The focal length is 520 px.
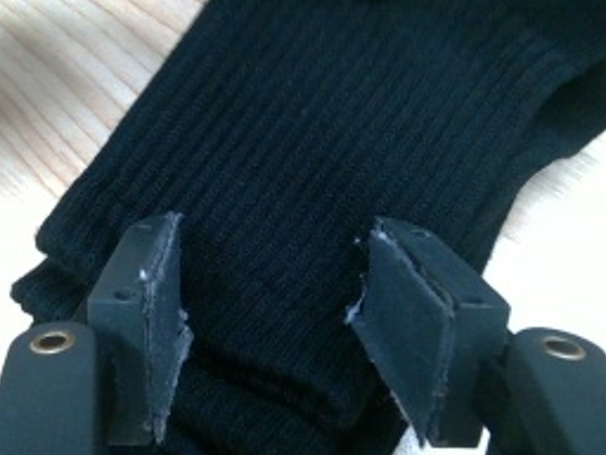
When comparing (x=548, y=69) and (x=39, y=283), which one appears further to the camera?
(x=548, y=69)

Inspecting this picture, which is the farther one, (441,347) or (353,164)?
(353,164)

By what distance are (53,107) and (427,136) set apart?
111 mm

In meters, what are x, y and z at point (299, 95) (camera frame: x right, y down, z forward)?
(-0.001, -0.028, 0.110)

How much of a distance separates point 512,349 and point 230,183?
0.06 metres

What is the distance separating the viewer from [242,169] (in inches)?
4.15

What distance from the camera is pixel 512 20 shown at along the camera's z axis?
116 mm

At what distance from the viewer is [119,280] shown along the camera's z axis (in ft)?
0.23

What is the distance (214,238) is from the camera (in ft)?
0.33

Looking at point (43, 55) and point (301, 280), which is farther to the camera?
point (43, 55)

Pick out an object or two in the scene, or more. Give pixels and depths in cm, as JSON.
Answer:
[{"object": "ribbed sock", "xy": [349, 136], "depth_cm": 11.0}]

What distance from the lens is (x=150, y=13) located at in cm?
17.3

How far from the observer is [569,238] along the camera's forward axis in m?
0.13

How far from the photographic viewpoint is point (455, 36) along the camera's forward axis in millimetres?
117

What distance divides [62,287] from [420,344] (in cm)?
6.8

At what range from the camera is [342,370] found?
0.10 meters

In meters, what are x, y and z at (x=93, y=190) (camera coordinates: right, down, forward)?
(-0.042, -0.007, 0.099)

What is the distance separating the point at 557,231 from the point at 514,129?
0.102 ft
